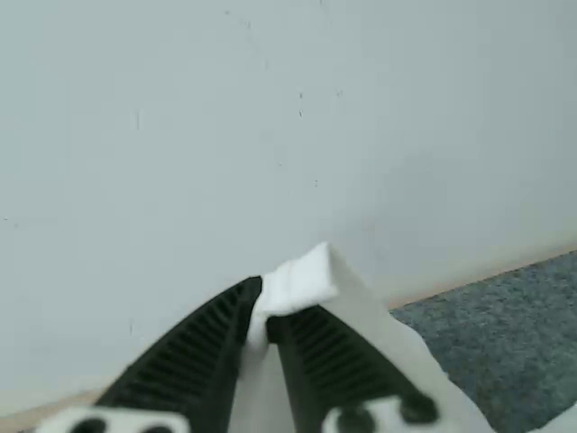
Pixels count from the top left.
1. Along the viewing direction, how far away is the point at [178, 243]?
30.9 centimeters
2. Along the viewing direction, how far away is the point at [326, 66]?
26.8 centimeters
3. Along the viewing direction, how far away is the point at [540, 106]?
29.3 centimeters
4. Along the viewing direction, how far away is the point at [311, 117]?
28.0 centimeters
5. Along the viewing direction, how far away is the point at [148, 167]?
28.2 centimeters
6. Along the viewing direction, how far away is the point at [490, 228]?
33.4 centimeters
